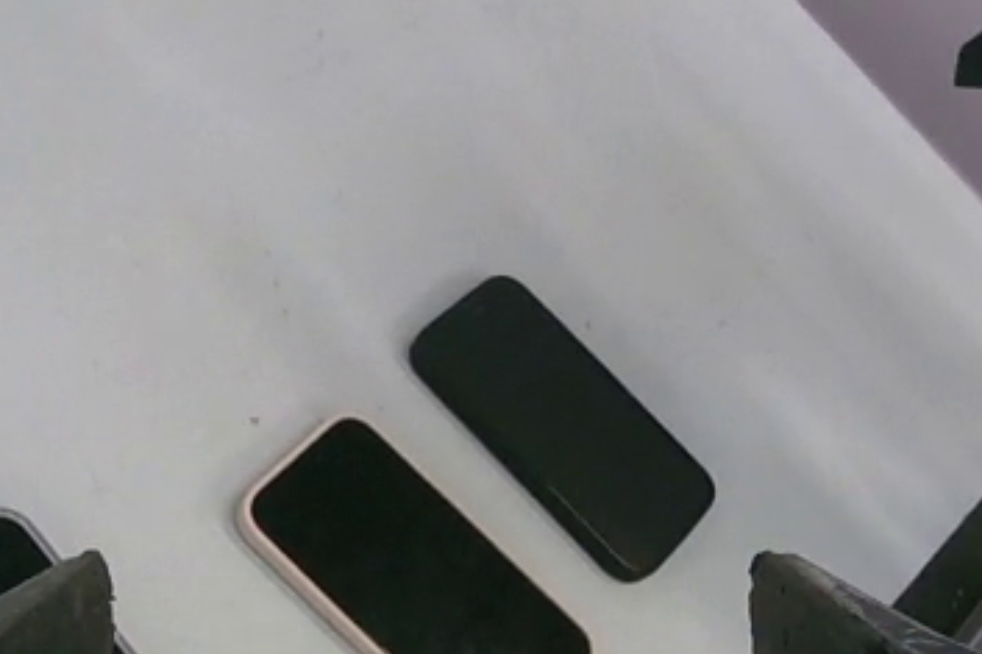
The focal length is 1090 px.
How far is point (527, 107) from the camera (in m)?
0.60
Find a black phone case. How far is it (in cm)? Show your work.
Location: (516, 374)
Edge pixels: (452, 310), (678, 544)
Span in pixels = sqrt((678 - 452)^2 + (544 - 310)^2) = 325 px
True span: about 15.1 cm
Distance = focal length * true span / span in pixels = 1090 * 15.1 / 325 = 50.6 cm
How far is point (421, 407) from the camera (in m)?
0.49
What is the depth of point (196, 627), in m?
0.41
